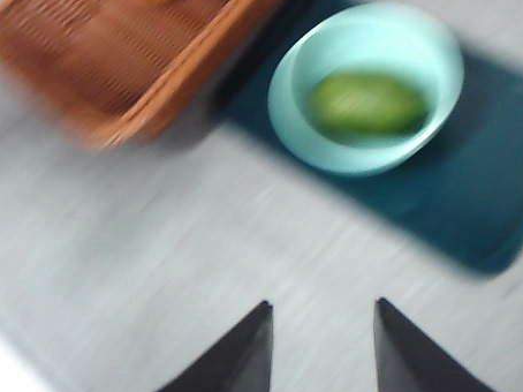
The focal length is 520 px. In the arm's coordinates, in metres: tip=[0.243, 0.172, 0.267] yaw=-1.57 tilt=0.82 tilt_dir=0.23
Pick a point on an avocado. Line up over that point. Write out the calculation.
Avocado: at (366, 105)
Where the gripper would land: (405, 385)
Offset right in the image ≈ -0.011 m
Offset up in the image ≈ 0.176 m
Image right, in the arm's axes = (cos(yaw), sin(yaw)) = (cos(-1.57), sin(-1.57)) = (0.001, -1.000)
Image up, in the arm's axes = (-sin(yaw), cos(yaw)) = (1.000, 0.001)
Move = offset right × image right + offset up × image up = -0.011 × (0.001, -1.000) + 0.176 × (1.000, 0.001) = (0.176, 0.011) m
Target = tip + move = (0.243, 0.172) + (0.176, 0.011) = (0.419, 0.183) m
Distance to move = √(0.176² + 0.011²) = 0.176 m
Lined up to begin with (within 0.02 m)? 0.176 ≥ 0.02, so no
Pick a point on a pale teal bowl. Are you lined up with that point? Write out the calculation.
Pale teal bowl: at (433, 55)
Where the gripper would land: (405, 385)
Offset right in the image ≈ 0.036 m
Offset up in the image ≈ 0.207 m
Image right, in the arm's axes = (cos(yaw), sin(yaw)) = (cos(-1.57), sin(-1.57)) = (0.001, -1.000)
Image up, in the arm's axes = (-sin(yaw), cos(yaw)) = (1.000, 0.001)
Move = offset right × image right + offset up × image up = 0.036 × (0.001, -1.000) + 0.207 × (1.000, 0.001) = (0.207, -0.036) m
Target = tip + move = (0.243, 0.172) + (0.207, -0.036) = (0.450, 0.136) m
Distance to move = √(0.207² + (-0.036)²) = 0.210 m
Lined up (within 0.02 m)? 0.210 ≥ 0.02, so no
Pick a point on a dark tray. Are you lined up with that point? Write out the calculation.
Dark tray: at (520, 172)
Where the gripper would land: (405, 385)
Offset right in the image ≈ 0.090 m
Offset up in the image ≈ 0.141 m
Image right, in the arm's axes = (cos(yaw), sin(yaw)) = (cos(-1.57), sin(-1.57)) = (0.001, -1.000)
Image up, in the arm's axes = (-sin(yaw), cos(yaw)) = (1.000, 0.001)
Move = offset right × image right + offset up × image up = 0.090 × (0.001, -1.000) + 0.141 × (1.000, 0.001) = (0.141, -0.090) m
Target = tip + move = (0.243, 0.172) + (0.141, -0.090) = (0.384, 0.082) m
Distance to move = √(0.141² + (-0.090)²) = 0.167 m
Lined up (within 0.02 m)? 0.167 ≥ 0.02, so no
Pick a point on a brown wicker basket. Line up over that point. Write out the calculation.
Brown wicker basket: at (106, 55)
Where the gripper would land: (405, 385)
Offset right in the image ≈ -0.249 m
Offset up in the image ≈ 0.279 m
Image right, in the arm's axes = (cos(yaw), sin(yaw)) = (cos(-1.57), sin(-1.57)) = (0.001, -1.000)
Image up, in the arm's axes = (-sin(yaw), cos(yaw)) = (1.000, 0.001)
Move = offset right × image right + offset up × image up = -0.249 × (0.001, -1.000) + 0.279 × (1.000, 0.001) = (0.279, 0.249) m
Target = tip + move = (0.243, 0.172) + (0.279, 0.249) = (0.522, 0.421) m
Distance to move = √(0.279² + 0.249²) = 0.374 m
Lined up to begin with (within 0.02 m)? 0.374 ≥ 0.02, so no
